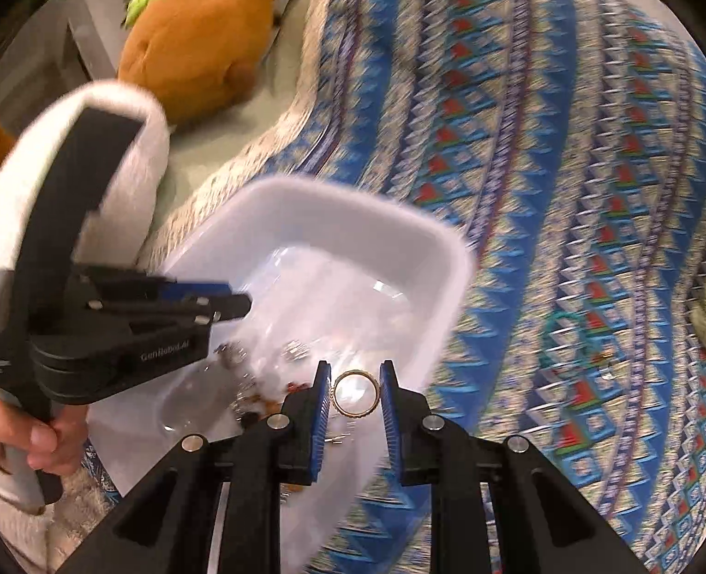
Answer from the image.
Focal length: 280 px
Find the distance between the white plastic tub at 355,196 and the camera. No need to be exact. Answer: The depth is 21 centimeters.
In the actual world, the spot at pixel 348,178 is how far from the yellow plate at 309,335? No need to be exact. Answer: I'd need a view that shows the yellow plate, and this one doesn't.
